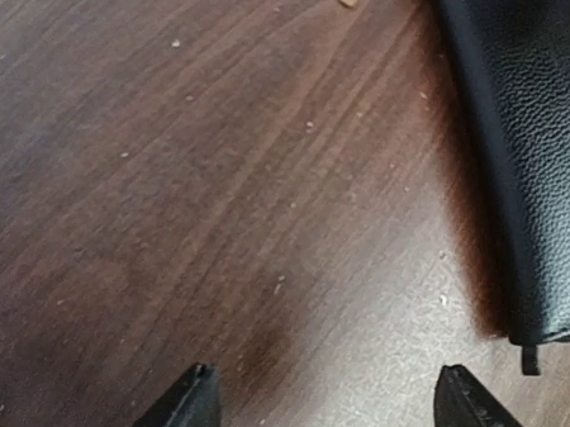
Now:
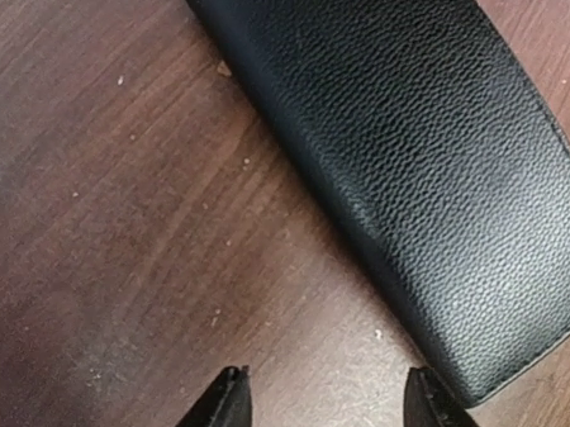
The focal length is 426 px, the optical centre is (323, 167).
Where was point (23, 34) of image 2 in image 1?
out of view
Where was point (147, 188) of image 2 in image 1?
[206, 148]
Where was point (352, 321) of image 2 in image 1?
[418, 286]
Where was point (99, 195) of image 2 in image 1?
[152, 156]
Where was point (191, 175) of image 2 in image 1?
[253, 136]
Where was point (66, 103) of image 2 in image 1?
[116, 63]
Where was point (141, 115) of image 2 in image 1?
[199, 77]
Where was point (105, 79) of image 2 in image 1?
[160, 41]
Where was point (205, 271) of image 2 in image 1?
[269, 235]
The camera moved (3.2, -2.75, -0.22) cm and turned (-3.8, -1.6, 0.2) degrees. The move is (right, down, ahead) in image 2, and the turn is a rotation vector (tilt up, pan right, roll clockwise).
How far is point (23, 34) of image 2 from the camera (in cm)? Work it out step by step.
In image 1: out of view, so can't triangulate
Estimated depth ≈ 17.5 cm
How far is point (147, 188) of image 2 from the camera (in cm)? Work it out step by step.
In image 1: (206, 148)
Lens distortion: too large to triangulate
Estimated depth ≈ 17.1 cm
